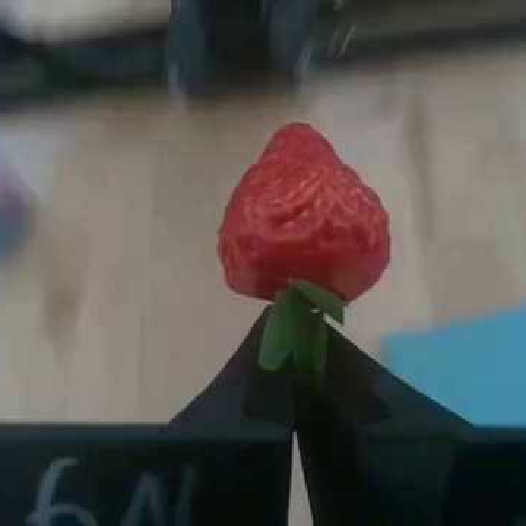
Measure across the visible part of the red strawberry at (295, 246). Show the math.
True span ≈ 3.2 cm
Edge pixels: (258, 297), (352, 171)
Apparent span = √((352 − 258)² + (297 − 171)²) = 157 px
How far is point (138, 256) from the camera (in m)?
0.346
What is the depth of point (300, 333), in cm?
9.0
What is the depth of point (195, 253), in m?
0.338
